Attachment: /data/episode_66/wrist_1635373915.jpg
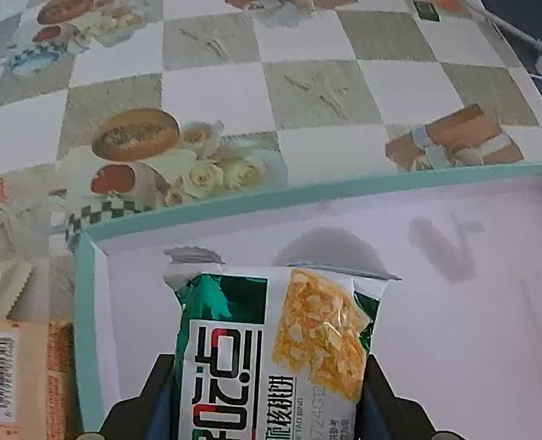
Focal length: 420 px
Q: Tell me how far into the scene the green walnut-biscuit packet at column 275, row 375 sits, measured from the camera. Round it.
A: about 10 centimetres
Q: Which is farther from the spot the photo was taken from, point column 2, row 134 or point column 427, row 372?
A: point column 2, row 134
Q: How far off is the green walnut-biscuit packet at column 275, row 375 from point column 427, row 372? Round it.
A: about 12 centimetres
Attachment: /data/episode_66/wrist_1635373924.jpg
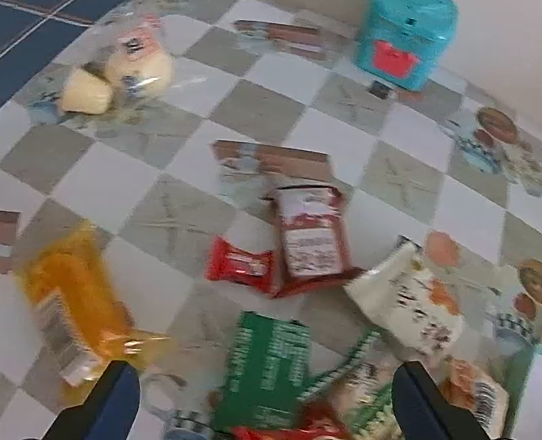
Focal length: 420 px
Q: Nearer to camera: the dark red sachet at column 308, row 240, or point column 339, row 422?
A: point column 339, row 422
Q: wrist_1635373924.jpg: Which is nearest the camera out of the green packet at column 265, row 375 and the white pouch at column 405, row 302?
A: the green packet
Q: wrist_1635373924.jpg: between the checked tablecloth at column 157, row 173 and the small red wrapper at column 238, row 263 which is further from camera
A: the checked tablecloth
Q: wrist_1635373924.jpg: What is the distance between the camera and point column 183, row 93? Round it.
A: about 34 centimetres
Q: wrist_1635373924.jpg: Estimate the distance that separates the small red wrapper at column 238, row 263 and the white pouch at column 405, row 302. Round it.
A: about 11 centimetres
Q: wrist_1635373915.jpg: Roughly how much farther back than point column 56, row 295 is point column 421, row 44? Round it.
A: about 9 centimetres
